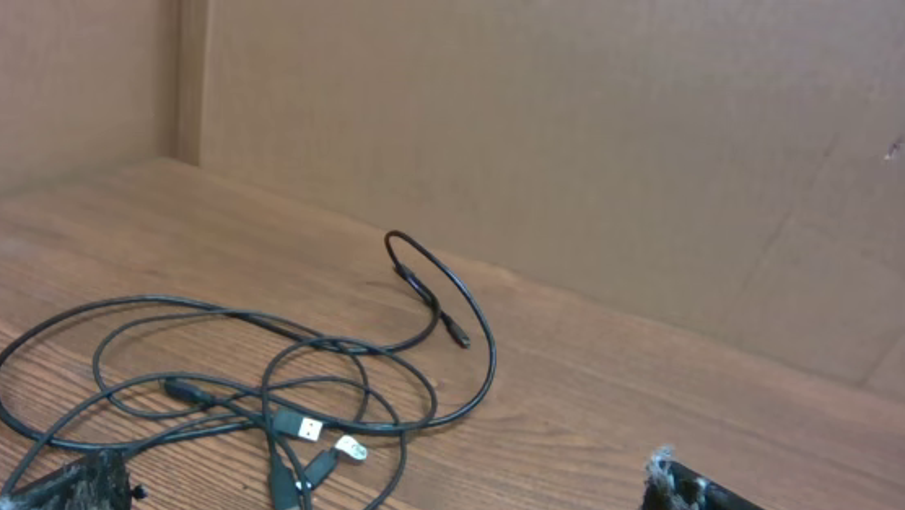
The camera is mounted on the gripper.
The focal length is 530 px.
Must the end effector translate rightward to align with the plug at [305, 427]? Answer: nope
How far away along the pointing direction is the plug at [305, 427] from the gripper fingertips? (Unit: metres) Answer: That'd be 0.190 metres.
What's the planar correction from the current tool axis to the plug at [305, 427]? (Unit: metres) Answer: The gripper should go 0.055 metres left and 0.148 metres down.
